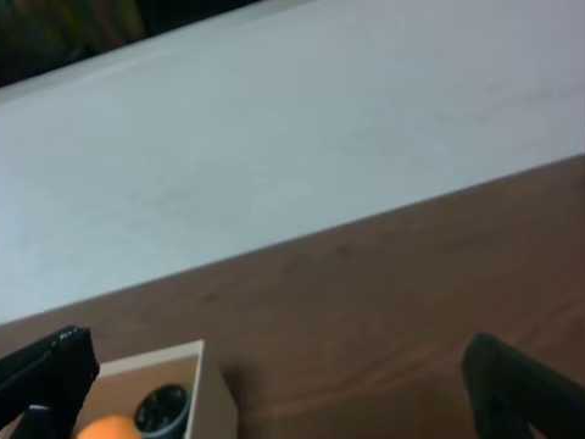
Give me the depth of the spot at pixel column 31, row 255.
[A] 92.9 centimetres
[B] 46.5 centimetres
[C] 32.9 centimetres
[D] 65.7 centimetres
[D] 65.7 centimetres
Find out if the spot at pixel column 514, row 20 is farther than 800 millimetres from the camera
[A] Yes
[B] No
[B] No
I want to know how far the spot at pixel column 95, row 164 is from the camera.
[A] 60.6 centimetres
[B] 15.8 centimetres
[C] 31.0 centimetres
[A] 60.6 centimetres
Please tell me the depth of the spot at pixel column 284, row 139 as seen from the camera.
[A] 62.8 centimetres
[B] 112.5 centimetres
[A] 62.8 centimetres
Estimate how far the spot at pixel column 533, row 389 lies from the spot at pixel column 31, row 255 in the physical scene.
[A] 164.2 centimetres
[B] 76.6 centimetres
[B] 76.6 centimetres
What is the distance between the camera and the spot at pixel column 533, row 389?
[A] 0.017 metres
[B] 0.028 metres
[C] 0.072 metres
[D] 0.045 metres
[C] 0.072 metres
